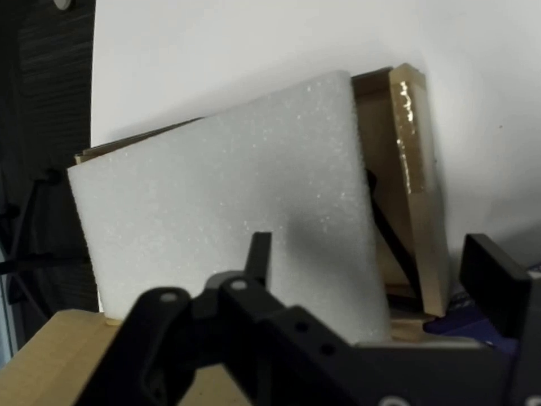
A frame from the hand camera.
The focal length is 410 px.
Input: The surface at column 316, row 183 vs the surface at column 161, row 383: is the first one nearer the camera? True or false?
Output: False
Input: depth of the surface at column 204, row 248
(in cm) Round it. Digits only.
Output: 24
Input: Need depth of the surface at column 155, row 190 from the camera. (in cm) Round it. Digits only.
Output: 26
Input: Give me the range from the camera to the surface at column 6, row 296. (in cm) Round it. Digits only.
Output: 204
